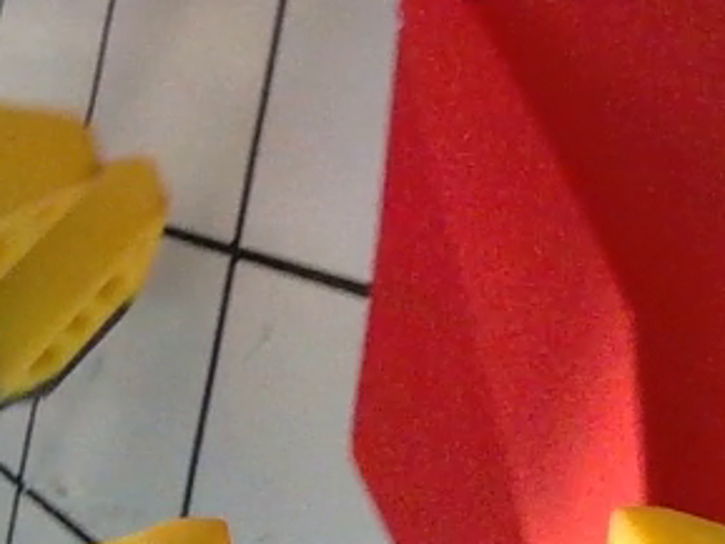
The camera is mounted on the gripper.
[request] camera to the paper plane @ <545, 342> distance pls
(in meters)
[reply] 0.186 m
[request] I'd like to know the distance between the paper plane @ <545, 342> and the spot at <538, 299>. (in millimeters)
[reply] 8 mm
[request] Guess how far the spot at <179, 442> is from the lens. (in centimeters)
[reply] 28.5 cm
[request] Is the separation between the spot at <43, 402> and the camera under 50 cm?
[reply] yes
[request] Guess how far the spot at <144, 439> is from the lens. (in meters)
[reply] 0.299 m
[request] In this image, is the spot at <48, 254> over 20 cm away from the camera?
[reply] yes
